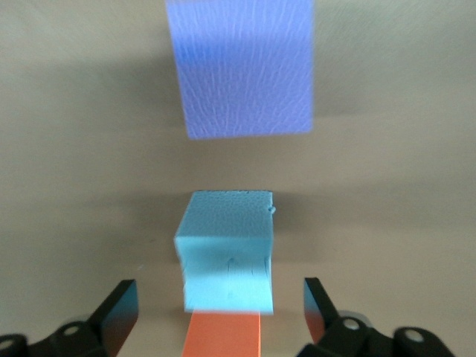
How far into the scene is the blue block located at (224,237), counting from the camera? Answer in centimeters. Answer in JSON.
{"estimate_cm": 16.9}
What's the blue block located at (224,237)'s width? Answer in centimeters. Answer in JSON.
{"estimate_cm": 5.7}
How long is the blue block located at (224,237) from one end to the other? Answer in centimeters. Answer in JSON.
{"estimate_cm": 8.3}
